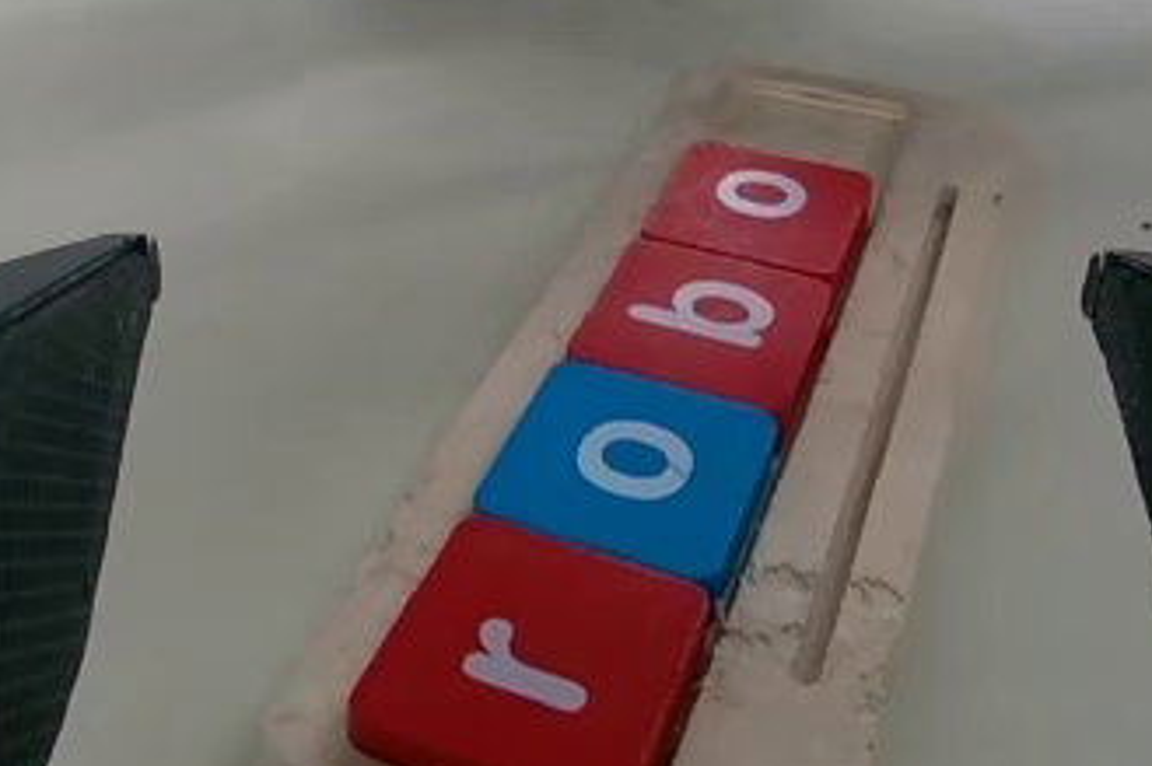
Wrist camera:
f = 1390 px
<question>How far should the jaws open to grab the blue tile located at (618,463) in mm? Format: JSON</question>
<answer>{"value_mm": 33}</answer>
